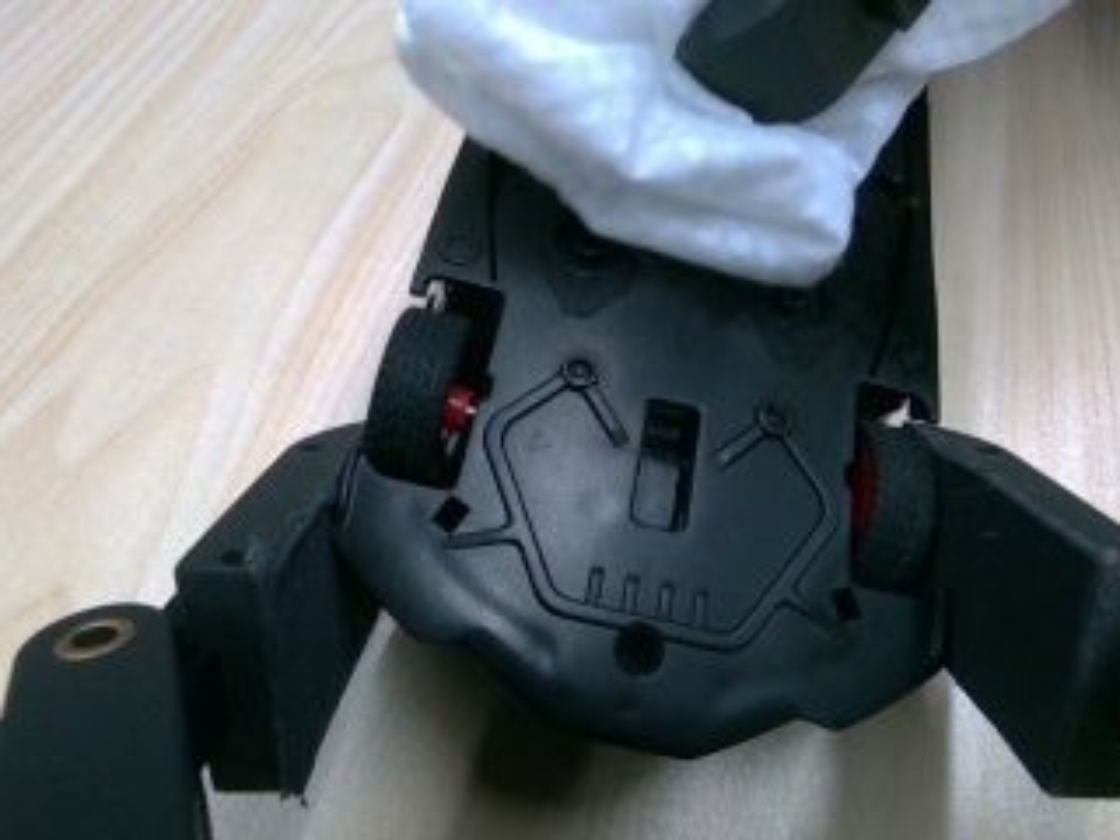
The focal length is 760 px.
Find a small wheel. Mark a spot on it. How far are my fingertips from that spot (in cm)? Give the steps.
Where the fingertips would meet: pixel (635, 470), depth ≈ 11.4 cm
Small wheel: pixel (418, 393), depth ≈ 7.9 cm
Forward = object depth - fingertip depth = 7.9 - 11.4 = -3.5 cm
Right of the fingertips ≈ -2.5 cm
Down from the fingertips ≈ -1.0 cm
Total distance = √(forward² + right² + down²) = √((-3.5)² + (-2.5)² + (-1.0)²) = 4.4 cm
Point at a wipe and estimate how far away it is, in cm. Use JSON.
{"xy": [701, 183], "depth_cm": 8.3}
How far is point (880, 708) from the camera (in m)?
0.073
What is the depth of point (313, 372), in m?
0.132
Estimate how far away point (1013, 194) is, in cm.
14.3
